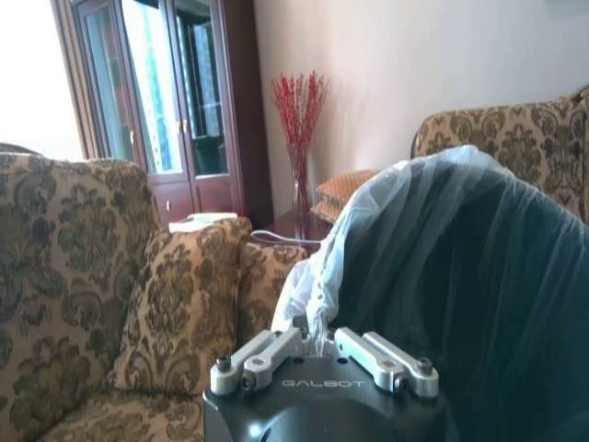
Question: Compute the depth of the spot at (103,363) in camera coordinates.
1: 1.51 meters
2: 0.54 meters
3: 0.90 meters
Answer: 3: 0.90 meters

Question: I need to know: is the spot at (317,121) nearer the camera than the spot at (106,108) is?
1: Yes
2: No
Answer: 1: Yes

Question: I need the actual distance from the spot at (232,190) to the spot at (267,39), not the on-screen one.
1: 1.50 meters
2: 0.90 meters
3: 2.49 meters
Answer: 2: 0.90 meters

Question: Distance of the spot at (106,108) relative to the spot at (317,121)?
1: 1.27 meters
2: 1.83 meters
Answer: 2: 1.83 meters

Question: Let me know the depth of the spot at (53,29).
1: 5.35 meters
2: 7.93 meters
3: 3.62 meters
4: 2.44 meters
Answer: 4: 2.44 meters

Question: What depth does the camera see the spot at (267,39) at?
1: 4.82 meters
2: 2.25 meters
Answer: 2: 2.25 meters

